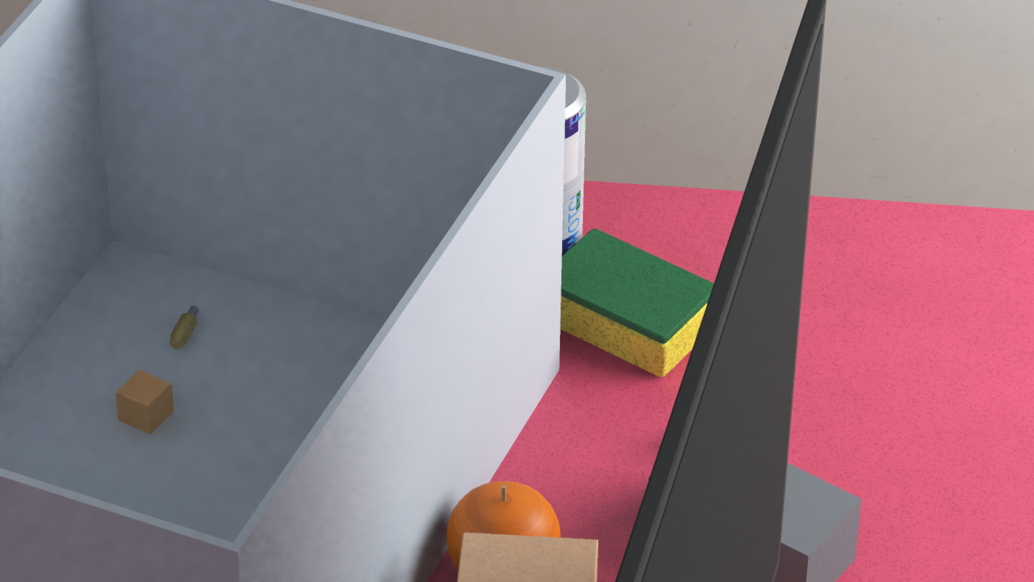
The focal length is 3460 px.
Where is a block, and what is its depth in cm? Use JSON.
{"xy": [145, 402], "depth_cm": 197.9}
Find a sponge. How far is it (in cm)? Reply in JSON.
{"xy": [631, 302], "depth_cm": 203.6}
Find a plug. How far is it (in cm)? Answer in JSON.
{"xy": [184, 328], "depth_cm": 204.6}
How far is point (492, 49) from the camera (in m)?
2.43
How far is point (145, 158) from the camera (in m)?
2.06
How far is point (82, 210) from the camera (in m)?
2.07
